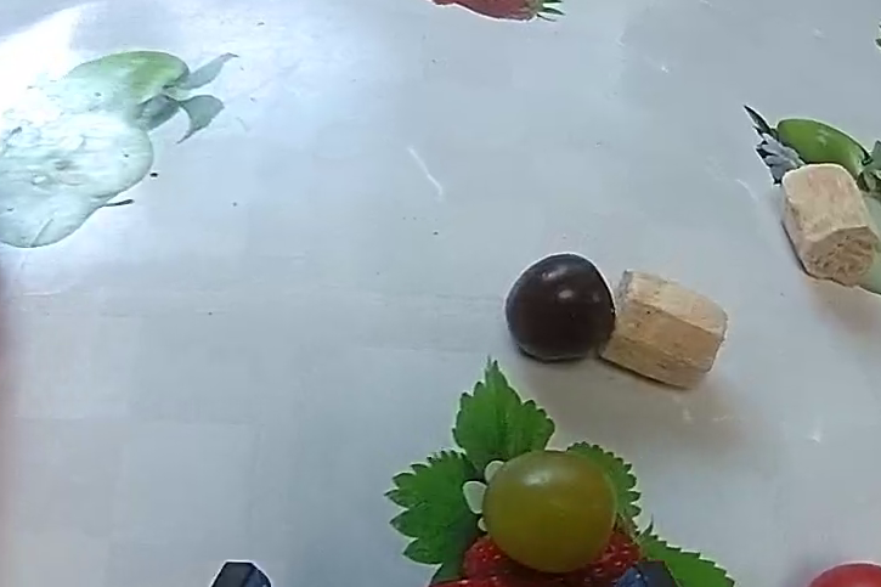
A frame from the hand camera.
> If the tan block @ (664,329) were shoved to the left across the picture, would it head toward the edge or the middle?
the middle
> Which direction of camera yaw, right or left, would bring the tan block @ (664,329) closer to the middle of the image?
right
